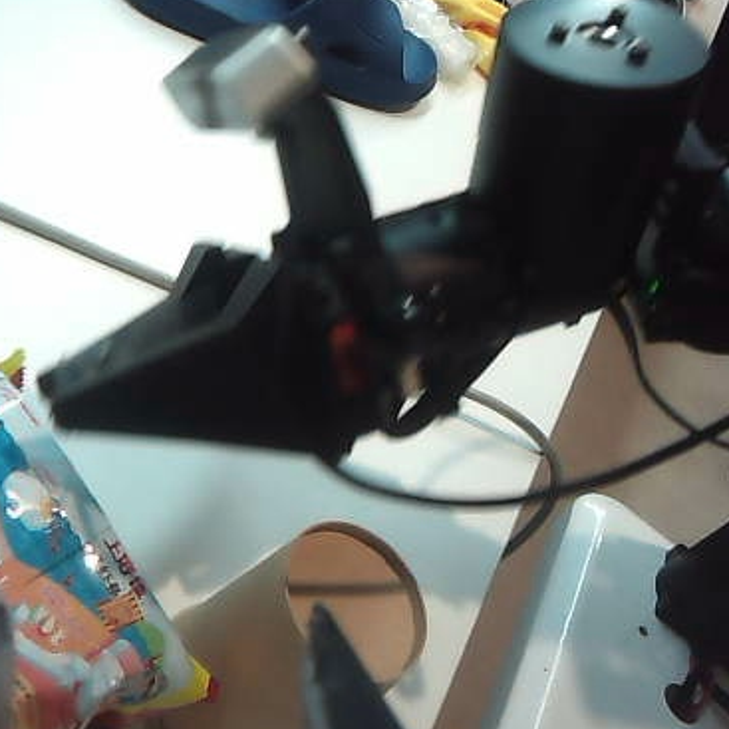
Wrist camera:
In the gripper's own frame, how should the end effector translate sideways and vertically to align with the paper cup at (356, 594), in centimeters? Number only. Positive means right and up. [4.5, -15.7]
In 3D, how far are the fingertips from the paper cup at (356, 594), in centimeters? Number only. 21.9
